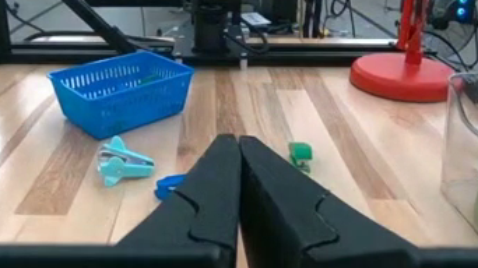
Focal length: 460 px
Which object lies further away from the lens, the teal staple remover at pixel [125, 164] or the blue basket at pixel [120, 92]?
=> the blue basket
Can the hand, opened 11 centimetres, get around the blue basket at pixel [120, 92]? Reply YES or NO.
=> NO
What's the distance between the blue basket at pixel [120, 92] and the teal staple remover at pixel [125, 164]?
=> about 9.5 centimetres
